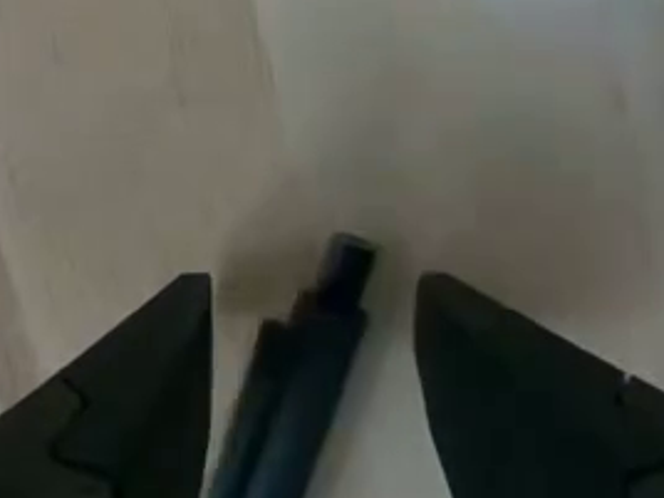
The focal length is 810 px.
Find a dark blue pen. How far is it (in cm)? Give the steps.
Position in the image: (288, 397)
Edges: (235, 407), (324, 438)
Size in the image = √((324 − 235)² + (438 − 407)²) = 94 px
True size ≈ 1.2 cm
Distance from the camera = focal length × true size / size in the image = 810 × 1.2 / 94 = 10.3 cm
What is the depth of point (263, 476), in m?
0.104
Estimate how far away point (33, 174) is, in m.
0.104
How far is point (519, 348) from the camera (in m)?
0.081
